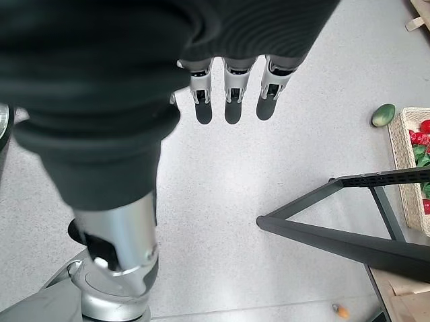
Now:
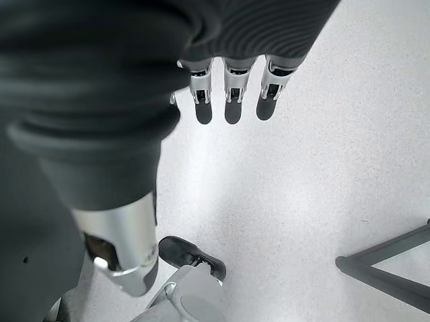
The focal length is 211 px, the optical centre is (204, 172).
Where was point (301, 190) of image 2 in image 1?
[226, 157]
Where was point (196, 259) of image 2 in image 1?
hidden
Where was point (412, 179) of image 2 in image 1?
[317, 145]
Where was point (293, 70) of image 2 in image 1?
on the gripper
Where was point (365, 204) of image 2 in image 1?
[280, 168]
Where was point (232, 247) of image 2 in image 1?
[159, 217]
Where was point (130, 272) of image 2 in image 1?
on the gripper
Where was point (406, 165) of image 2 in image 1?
[313, 133]
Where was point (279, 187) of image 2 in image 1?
[206, 154]
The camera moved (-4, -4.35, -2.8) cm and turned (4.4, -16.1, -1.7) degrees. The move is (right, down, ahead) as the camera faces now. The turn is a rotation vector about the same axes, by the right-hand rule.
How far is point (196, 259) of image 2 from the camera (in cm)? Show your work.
Same point in image 1: hidden, so can't triangulate
Depth ≈ 51.5 cm
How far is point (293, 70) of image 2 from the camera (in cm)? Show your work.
Same point in image 1: it moves with the camera, so can't triangulate
Depth ≈ 12.2 cm
